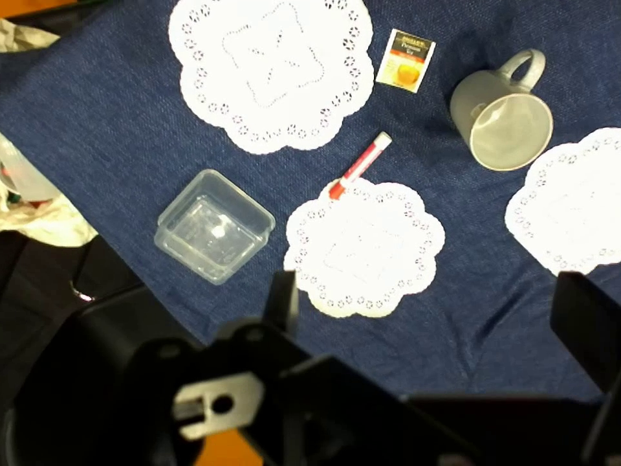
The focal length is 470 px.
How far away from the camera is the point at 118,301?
1072 millimetres

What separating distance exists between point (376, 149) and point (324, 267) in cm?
21.3

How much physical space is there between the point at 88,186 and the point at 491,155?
0.53 m

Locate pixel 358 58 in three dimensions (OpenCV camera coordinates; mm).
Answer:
(58, -213, 578)

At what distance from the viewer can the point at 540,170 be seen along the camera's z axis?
685 millimetres

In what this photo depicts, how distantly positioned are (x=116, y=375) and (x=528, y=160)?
0.99 m

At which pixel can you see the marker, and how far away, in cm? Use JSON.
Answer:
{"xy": [358, 166], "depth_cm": 64.7}

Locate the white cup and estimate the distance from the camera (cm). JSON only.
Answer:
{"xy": [477, 101], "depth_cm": 52.6}

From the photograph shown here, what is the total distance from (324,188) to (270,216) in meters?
0.09

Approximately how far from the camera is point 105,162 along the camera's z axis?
0.66m

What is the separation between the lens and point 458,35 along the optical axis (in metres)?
0.57

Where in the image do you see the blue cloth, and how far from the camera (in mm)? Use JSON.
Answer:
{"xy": [473, 207], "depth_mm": 707}

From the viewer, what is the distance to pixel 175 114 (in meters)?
0.62

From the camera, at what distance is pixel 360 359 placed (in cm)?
87.3

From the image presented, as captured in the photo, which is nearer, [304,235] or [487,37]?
[487,37]

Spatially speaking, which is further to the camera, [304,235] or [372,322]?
[372,322]

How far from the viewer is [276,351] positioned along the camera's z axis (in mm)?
109

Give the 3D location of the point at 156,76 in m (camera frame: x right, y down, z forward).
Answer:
(-0.188, -0.192, 0.596)

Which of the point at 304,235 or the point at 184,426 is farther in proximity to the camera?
the point at 304,235

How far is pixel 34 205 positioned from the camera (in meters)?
0.89

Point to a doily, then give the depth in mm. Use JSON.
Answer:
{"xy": [364, 252], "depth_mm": 735}
